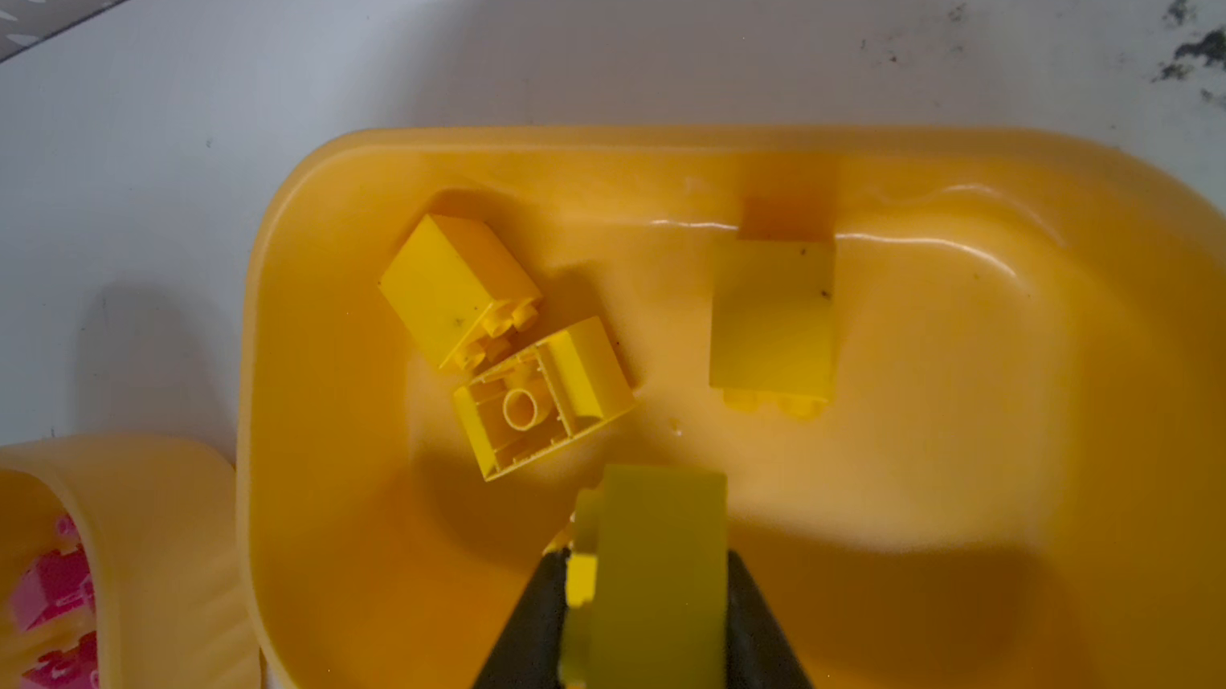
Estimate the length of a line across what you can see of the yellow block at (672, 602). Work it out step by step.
Real size: about 1.9 cm
Edge pixels: (593, 600), (726, 605)
Size in the image = sqrt((726 - 593)^2 + (605 - 600)^2) = 133 px
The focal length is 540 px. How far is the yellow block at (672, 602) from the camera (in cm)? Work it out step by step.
Depth = focal length * real size / size in the image = 540 * 1.9 / 133 = 7.7 cm
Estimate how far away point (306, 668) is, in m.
0.16
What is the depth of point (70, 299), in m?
0.30
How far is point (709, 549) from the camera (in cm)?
8.1
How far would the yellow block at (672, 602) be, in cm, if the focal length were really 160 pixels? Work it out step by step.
Depth = focal length * real size / size in the image = 160 * 1.9 / 133 = 2.3 cm
